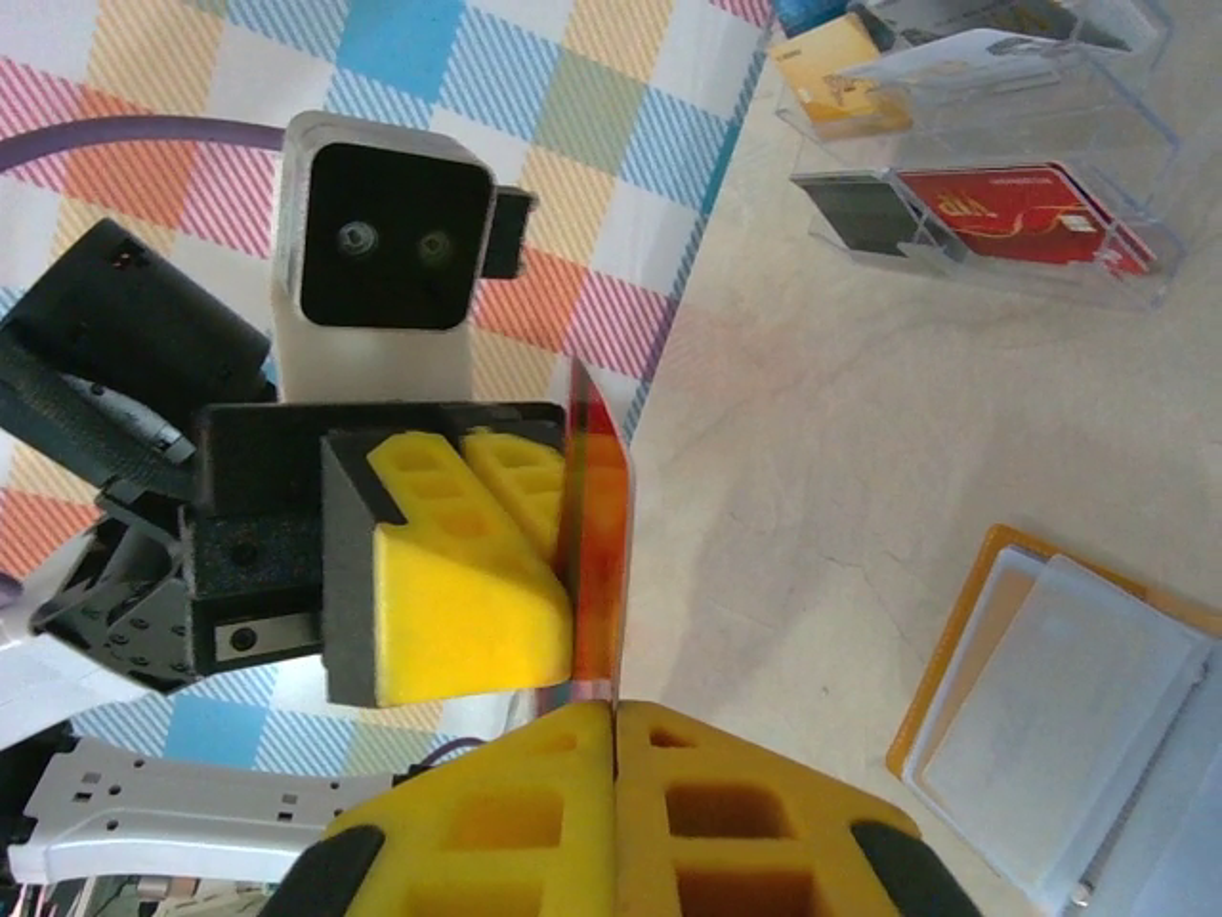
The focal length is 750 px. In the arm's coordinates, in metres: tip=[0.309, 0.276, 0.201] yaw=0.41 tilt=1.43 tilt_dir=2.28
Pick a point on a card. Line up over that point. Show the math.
Card: pixel (606, 554)
Spot straight below the gripper: right of the picture
Gap right in the picture ≈ 0.008 m (as if seen from straight overhead; perspective puts the point's pixel left of the landing spot)
Gap up in the picture ≈ 0.023 m
Picture right, in the arm's axes = (cos(yaw), sin(yaw)) = (cos(0.41), sin(0.41)) = (0.917, 0.399)
Picture up, in the arm's axes = (-sin(yaw), cos(yaw)) = (-0.399, 0.917)
Move = gap right × picture right + gap up × picture up = 0.008 × (0.917, 0.399) + 0.023 × (-0.399, 0.917) = (-0.002, 0.024) m
Target = tip + move = (0.309, 0.276) + (-0.002, 0.024) = (0.307, 0.300) m
Length of the move = √((-0.002)² + 0.024²) = 0.024 m
Lined up to begin with (within 0.02 m)? 0.024 ≥ 0.02, so no
